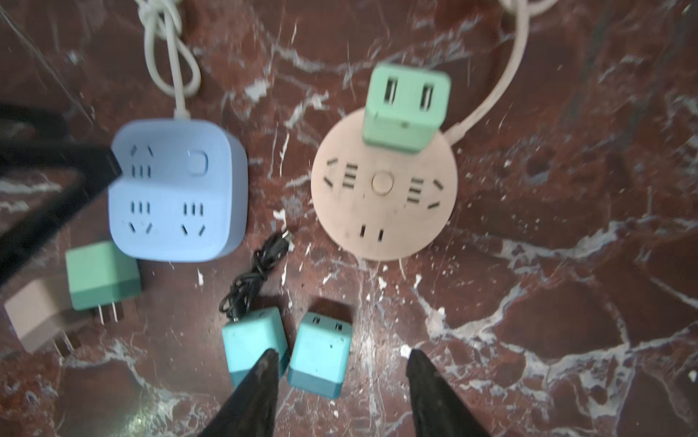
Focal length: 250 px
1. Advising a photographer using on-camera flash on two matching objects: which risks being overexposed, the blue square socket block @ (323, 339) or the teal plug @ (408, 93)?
The teal plug.
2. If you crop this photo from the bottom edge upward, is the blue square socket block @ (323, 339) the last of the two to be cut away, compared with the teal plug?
No.
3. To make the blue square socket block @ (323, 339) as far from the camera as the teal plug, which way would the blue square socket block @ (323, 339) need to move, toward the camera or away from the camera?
Toward the camera.
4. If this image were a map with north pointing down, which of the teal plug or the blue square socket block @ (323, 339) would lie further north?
The blue square socket block.
